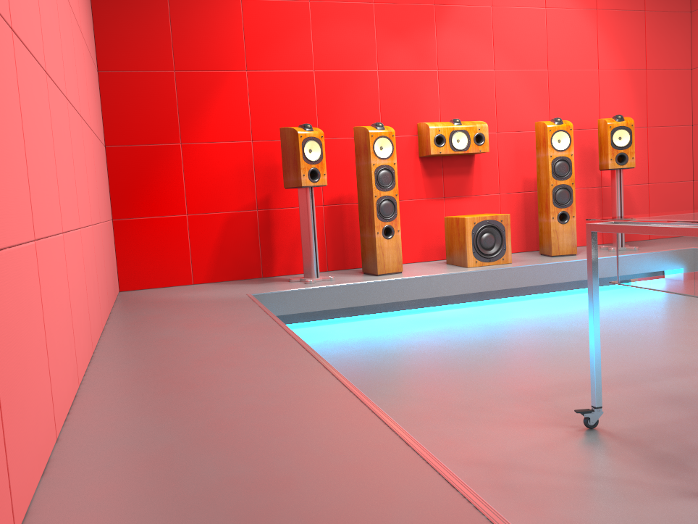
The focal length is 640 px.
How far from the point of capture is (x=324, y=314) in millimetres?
4298

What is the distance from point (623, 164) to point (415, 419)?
11.5 feet

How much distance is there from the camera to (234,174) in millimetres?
4638

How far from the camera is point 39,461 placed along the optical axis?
4.55ft

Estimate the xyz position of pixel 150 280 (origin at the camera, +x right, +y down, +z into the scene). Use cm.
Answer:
(-140, 13, 453)

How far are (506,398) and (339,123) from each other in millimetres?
2914

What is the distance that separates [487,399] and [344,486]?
4.38ft

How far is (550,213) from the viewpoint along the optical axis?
190 inches

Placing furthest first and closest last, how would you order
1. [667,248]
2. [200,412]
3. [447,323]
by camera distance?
[667,248] > [447,323] > [200,412]

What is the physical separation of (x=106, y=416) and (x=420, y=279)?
2.75 m

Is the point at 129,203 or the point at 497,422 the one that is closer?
the point at 497,422

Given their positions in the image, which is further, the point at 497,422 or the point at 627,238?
the point at 627,238

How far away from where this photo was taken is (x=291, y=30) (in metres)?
4.67

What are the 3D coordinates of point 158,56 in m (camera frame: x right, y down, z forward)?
(-1.31, -1.41, 4.43)

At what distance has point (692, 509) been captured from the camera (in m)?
1.56

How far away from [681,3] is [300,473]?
5.95 meters

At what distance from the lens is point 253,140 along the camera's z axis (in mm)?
4655

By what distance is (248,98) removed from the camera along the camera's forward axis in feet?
15.2

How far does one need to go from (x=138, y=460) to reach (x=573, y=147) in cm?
420

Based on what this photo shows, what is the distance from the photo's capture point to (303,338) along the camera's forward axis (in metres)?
3.78

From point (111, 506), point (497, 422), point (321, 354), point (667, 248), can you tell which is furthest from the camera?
point (667, 248)

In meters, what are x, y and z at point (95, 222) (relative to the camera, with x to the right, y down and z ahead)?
(-1.25, -0.20, 3.16)
